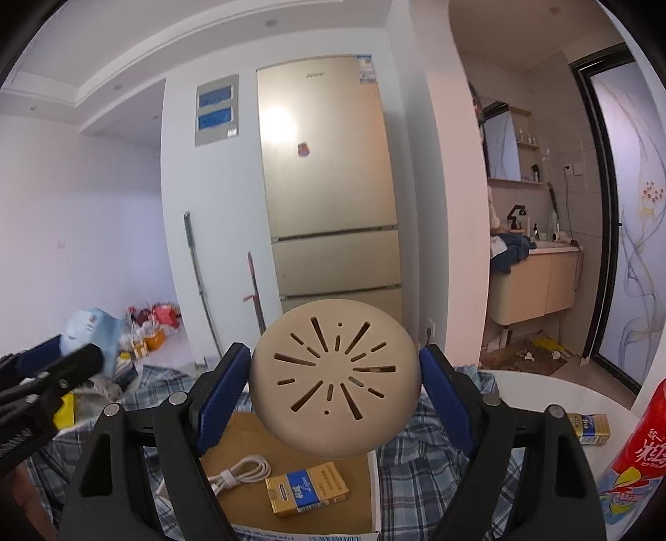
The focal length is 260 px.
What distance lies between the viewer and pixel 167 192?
145.9 cm

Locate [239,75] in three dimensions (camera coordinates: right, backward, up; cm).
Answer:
(-63.3, -126.0, 138.4)

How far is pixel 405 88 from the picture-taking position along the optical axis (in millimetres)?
1191

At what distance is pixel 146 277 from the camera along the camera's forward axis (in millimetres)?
2620

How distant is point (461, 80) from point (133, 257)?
3.50 metres

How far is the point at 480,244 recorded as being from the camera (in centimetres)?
107.9

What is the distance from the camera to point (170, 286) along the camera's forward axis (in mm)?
3014

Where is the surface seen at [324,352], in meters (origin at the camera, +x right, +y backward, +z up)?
(-0.004, -0.112, -0.034)

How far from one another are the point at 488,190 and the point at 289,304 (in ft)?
3.65

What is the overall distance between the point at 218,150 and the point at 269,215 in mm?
848

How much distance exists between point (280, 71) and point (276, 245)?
31.52 inches

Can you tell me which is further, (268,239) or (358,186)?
(268,239)

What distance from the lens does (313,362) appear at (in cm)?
10.9

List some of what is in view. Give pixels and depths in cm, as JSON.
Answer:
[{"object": "beige slotted disc", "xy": [334, 379], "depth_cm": 10.3}]

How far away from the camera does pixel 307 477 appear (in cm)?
22.9

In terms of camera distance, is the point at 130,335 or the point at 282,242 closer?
the point at 282,242

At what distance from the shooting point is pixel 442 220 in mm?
1126

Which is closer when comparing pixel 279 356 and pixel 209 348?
pixel 279 356
